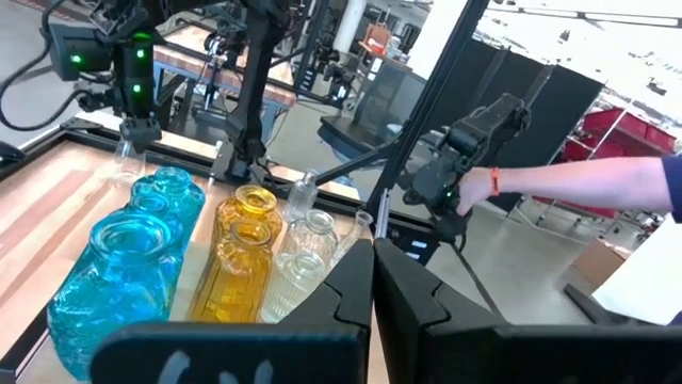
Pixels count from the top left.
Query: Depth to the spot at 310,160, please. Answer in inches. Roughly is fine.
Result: It's 125 inches away.
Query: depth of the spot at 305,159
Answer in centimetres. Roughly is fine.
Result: Around 315 centimetres.
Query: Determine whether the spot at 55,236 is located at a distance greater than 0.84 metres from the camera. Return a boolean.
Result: false
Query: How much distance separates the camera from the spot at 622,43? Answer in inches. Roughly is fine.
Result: 140 inches from the camera.
